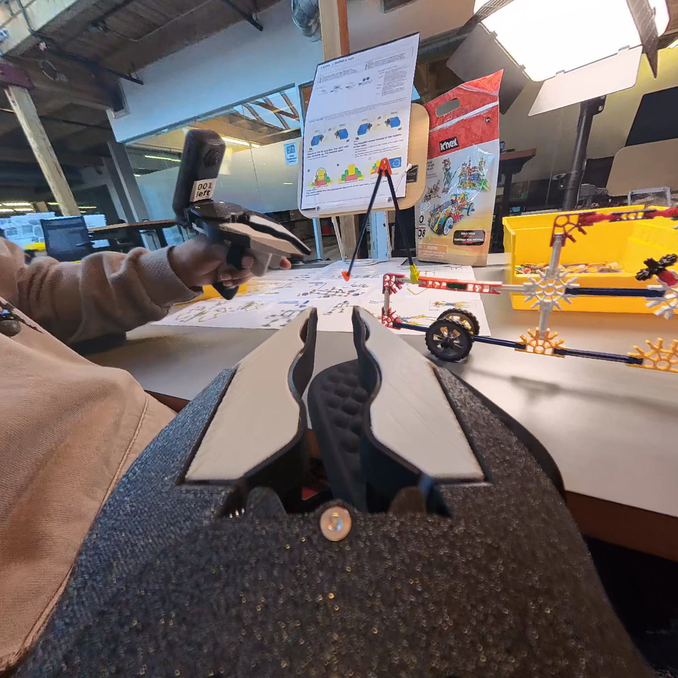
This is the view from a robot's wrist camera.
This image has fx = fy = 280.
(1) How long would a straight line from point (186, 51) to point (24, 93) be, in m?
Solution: 2.35 m.
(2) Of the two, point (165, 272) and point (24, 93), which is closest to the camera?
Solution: Point (165, 272).
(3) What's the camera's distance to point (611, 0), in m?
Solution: 0.42 m.
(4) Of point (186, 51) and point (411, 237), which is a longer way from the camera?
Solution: Point (186, 51).
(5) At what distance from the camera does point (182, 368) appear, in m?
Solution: 0.34 m.
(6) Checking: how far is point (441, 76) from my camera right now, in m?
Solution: 3.52 m.
